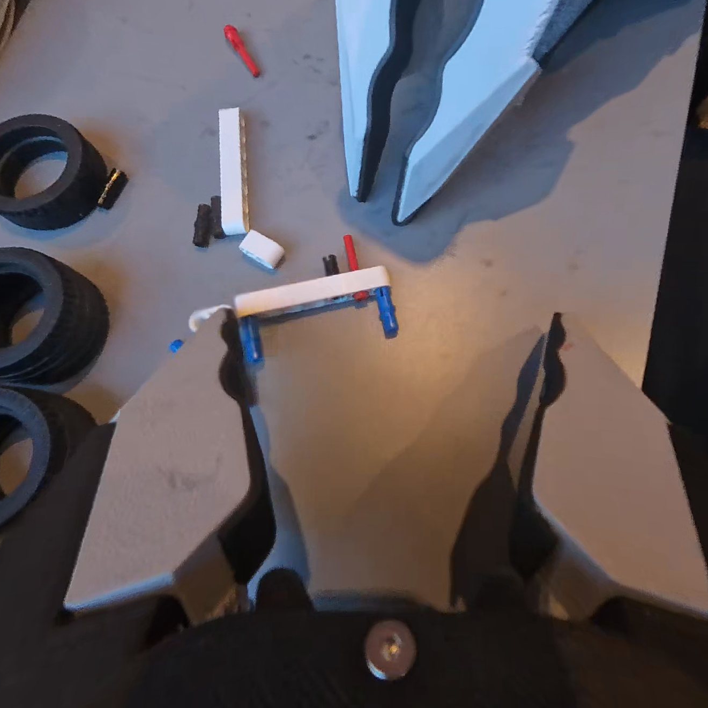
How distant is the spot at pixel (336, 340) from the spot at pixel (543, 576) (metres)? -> 0.104m
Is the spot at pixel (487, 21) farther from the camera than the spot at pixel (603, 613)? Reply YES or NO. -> YES
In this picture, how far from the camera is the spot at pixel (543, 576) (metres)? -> 0.069m
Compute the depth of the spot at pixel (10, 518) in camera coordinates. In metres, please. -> 0.130m
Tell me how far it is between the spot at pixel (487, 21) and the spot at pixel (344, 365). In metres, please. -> 0.111m
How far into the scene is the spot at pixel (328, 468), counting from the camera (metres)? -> 0.147m
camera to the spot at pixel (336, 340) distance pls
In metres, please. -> 0.157m
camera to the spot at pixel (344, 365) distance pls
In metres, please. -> 0.155m
